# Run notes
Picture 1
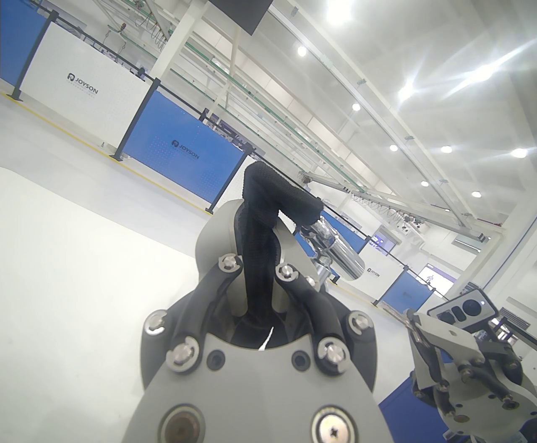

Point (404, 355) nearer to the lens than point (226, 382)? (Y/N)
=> N.
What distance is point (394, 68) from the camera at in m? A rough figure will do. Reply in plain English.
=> The distance from the camera to point (394, 68) comes out to 3.0 m.
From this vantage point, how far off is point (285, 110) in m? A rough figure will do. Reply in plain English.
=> The distance from the camera to point (285, 110) comes out to 5.6 m.
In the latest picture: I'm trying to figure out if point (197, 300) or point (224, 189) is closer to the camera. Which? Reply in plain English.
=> In the depth comparison of point (197, 300) and point (224, 189), the closer one is point (197, 300).
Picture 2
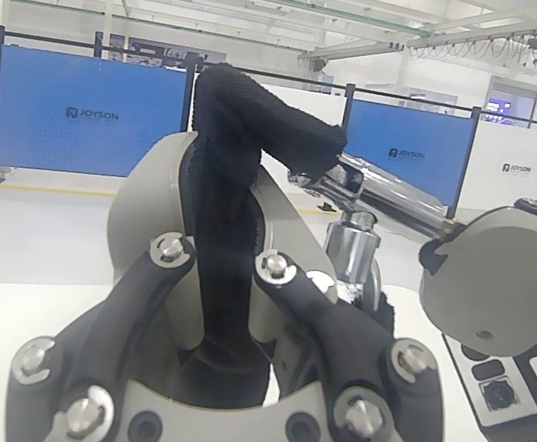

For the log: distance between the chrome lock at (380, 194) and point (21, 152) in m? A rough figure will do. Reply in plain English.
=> The 3D distance between the chrome lock at (380, 194) and point (21, 152) comes to 3.3 m.
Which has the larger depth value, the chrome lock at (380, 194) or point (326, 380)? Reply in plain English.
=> Of the chrome lock at (380, 194) and point (326, 380), the more remote from the camera is the chrome lock at (380, 194).
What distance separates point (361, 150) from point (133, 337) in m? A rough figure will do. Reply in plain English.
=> The distance of point (361, 150) from point (133, 337) is about 3.3 m.
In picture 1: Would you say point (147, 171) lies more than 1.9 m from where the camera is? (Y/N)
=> Y.
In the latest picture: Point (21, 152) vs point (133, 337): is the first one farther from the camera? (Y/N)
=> Y.
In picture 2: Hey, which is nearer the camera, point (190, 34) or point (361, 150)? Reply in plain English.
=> Between point (190, 34) and point (361, 150), the one that comes first in depth is point (361, 150).
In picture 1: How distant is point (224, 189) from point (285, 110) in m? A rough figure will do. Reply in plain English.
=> In the real scene, point (285, 110) and point (224, 189) are separated by 3.8 m, point to point.
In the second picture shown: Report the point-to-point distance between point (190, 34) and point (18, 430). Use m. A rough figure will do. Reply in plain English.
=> Between point (190, 34) and point (18, 430), the distance is 6.4 m.
